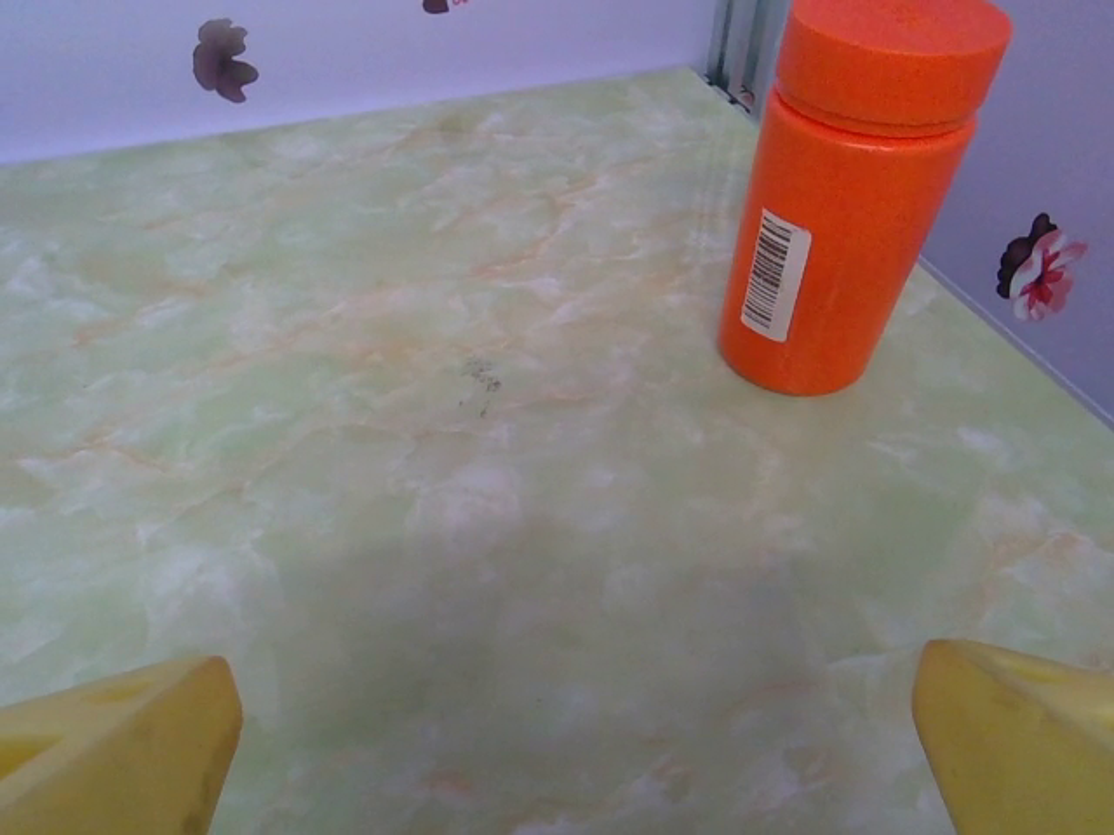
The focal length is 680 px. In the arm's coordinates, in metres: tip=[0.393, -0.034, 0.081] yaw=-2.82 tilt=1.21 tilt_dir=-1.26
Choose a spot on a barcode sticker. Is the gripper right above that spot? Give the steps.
Barcode sticker: at (775, 277)
Where the gripper would land: (576, 820)
Gap right in the image ≈ 0.062 m
Gap up in the image ≈ 0.127 m
Image right, in the arm's axes = (cos(yaw), sin(yaw)) = (cos(-2.82), sin(-2.82)) = (-0.949, -0.316)
Image up, in the arm's axes = (-sin(yaw), cos(yaw)) = (0.316, -0.949)
Move = gap right × image right + gap up × image up = 0.062 × (-0.949, -0.316) + 0.127 × (0.316, -0.949) = (-0.019, -0.140) m
Goal = tip + move = (0.393, -0.034) + (-0.019, -0.140) = (0.374, -0.174) m
Length of the move = √((-0.019)² + (-0.140)²) = 0.141 m
Lined up (within 0.02 m)? 0.141 ≥ 0.02, so no
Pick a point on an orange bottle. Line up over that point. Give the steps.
Orange bottle: at (862, 216)
Where the gripper would land: (576, 820)
Gap right in the image ≈ 0.077 m
Gap up in the image ≈ 0.118 m
Image right, in the arm's axes = (cos(yaw), sin(yaw)) = (cos(-2.82), sin(-2.82)) = (-0.949, -0.316)
Image up, in the arm's axes = (-sin(yaw), cos(yaw)) = (0.316, -0.949)
Move = gap right × image right + gap up × image up = 0.077 × (-0.949, -0.316) + 0.118 × (0.316, -0.949) = (-0.036, -0.136) m
Goal = tip + move = (0.393, -0.034) + (-0.036, -0.136) = (0.357, -0.170) m
Length of the move = √((-0.036)² + (-0.136)²) = 0.141 m
Lined up to begin with (within 0.02 m)? 0.141 ≥ 0.02, so no
